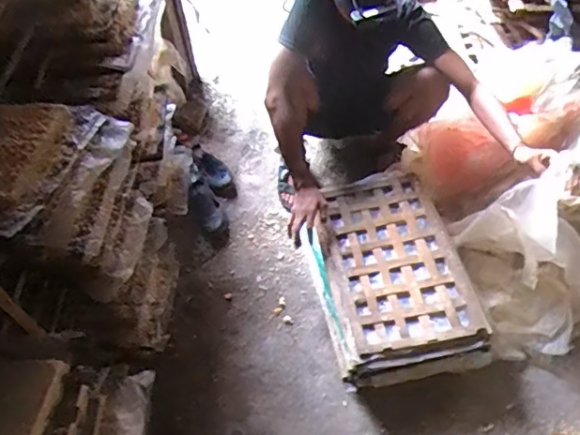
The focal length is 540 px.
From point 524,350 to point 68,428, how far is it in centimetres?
110.7

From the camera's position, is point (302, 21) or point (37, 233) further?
point (302, 21)

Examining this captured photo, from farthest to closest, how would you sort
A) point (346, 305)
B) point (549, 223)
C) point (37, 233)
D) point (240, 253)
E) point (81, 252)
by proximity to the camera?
point (240, 253) → point (346, 305) → point (549, 223) → point (81, 252) → point (37, 233)

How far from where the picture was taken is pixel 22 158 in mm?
961

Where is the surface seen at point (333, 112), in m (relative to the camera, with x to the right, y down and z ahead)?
(0.136, -0.326, 1.685)

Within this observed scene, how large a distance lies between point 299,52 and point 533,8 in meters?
0.67

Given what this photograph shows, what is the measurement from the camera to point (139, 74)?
1.27m

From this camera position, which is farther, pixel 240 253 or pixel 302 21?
pixel 240 253

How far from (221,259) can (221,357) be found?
0.31 metres

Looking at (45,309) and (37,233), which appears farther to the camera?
(45,309)

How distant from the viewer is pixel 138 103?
137.0 centimetres

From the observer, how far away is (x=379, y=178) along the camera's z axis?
1583mm

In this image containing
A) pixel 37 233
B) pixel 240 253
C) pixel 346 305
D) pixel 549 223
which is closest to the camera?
pixel 37 233

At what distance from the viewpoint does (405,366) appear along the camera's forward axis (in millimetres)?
1277

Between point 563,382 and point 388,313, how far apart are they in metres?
0.49

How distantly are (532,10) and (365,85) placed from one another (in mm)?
508

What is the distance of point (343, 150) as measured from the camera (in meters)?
1.81

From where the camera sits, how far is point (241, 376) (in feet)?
4.75

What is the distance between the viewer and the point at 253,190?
1.80 meters

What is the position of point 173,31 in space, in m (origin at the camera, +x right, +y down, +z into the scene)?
(-0.378, -0.603, 1.752)

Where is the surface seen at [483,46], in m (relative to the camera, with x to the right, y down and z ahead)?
(0.635, -0.561, 1.773)

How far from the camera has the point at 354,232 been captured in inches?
58.08

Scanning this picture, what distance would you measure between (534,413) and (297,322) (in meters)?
0.64
